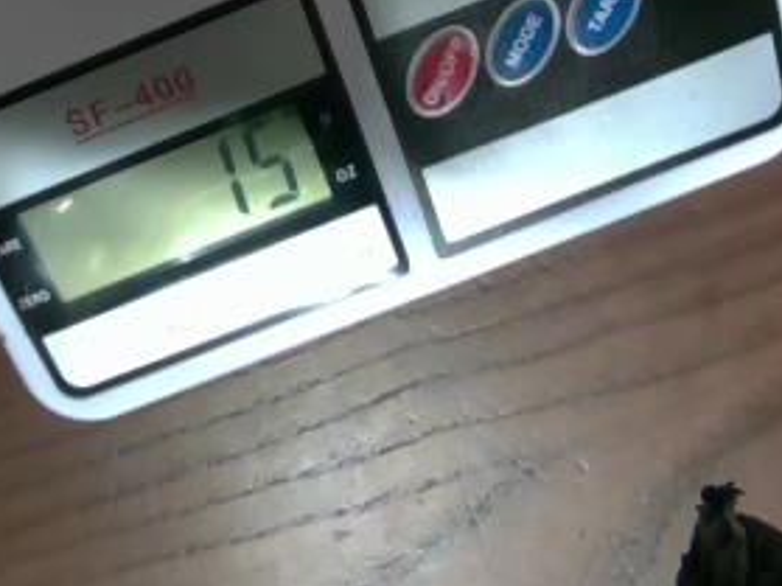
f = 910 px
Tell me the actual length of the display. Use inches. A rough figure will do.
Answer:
approximately 2in
